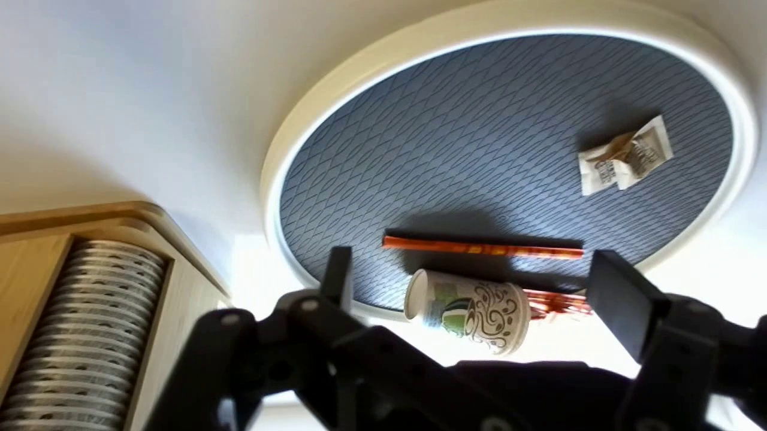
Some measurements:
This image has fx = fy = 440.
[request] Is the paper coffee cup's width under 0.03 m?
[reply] no
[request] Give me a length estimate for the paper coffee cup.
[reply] 0.139 m
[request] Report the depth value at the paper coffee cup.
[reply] 0.475 m
